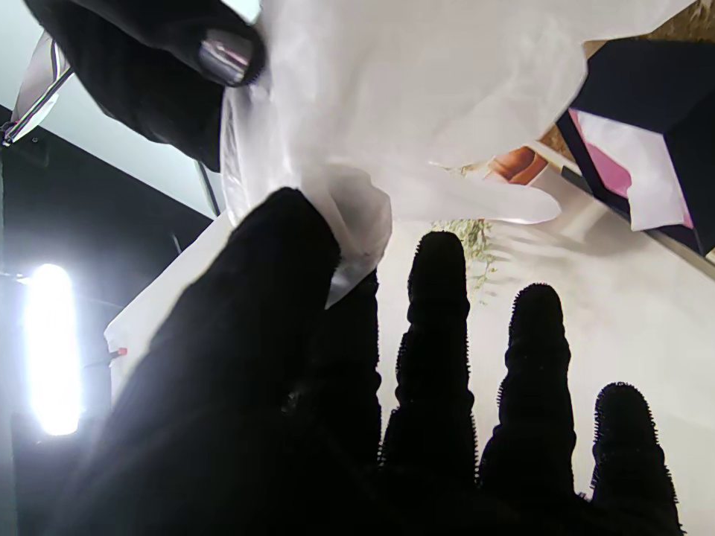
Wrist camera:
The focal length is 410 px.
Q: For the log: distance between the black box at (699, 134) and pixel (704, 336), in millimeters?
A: 372 millimeters
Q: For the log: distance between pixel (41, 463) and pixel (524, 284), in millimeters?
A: 2378 millimeters
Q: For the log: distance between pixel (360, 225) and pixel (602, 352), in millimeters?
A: 555 millimeters
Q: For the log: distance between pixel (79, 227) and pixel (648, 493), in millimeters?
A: 3235 millimeters
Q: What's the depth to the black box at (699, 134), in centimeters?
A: 22.2 centimeters
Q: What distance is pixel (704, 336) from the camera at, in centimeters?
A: 46.0 centimeters
